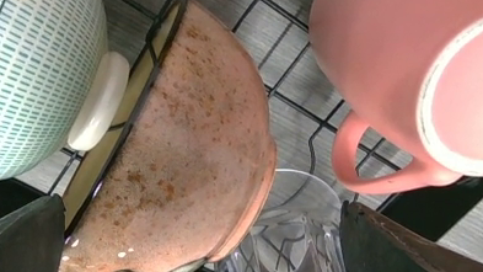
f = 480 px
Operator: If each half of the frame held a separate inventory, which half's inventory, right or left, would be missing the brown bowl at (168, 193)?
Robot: Right
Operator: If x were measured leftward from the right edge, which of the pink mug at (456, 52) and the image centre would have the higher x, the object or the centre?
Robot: The centre
